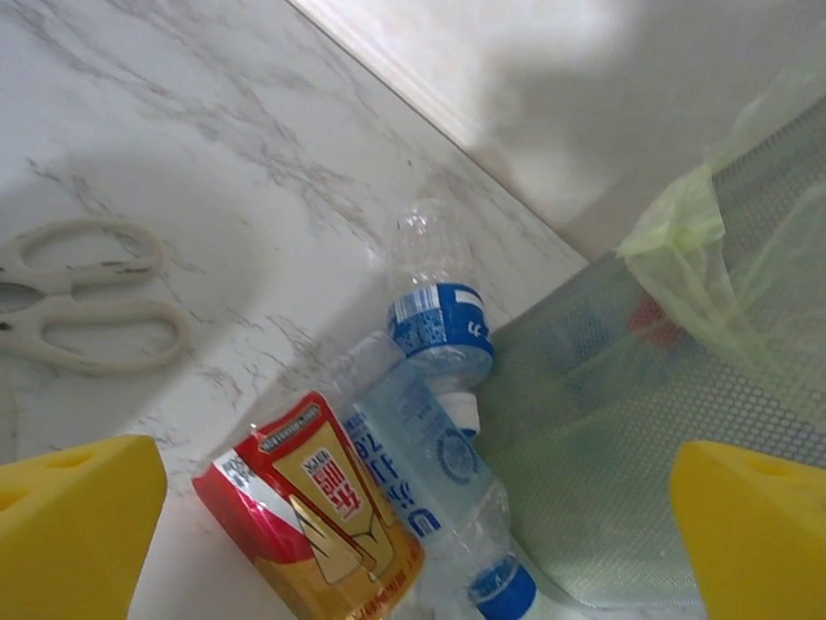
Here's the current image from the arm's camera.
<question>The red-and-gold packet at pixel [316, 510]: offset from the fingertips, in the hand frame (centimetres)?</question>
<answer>left 3.9 cm; down 9.3 cm; forward 6.3 cm</answer>
